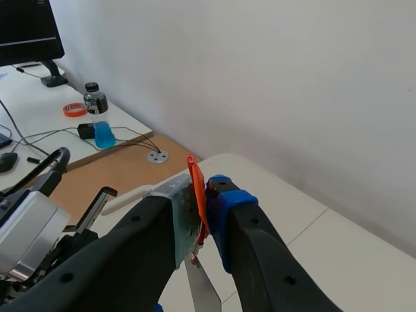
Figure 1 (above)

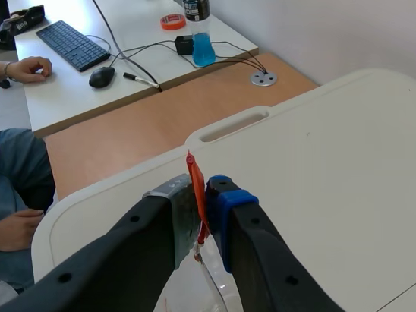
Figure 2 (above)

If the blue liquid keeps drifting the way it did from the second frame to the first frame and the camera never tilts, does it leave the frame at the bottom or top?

bottom

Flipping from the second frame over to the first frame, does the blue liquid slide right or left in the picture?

left

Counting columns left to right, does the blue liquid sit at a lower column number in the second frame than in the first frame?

no

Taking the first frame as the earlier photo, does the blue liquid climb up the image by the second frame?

yes

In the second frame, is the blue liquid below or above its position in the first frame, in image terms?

above

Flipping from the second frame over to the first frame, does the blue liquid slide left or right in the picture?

left

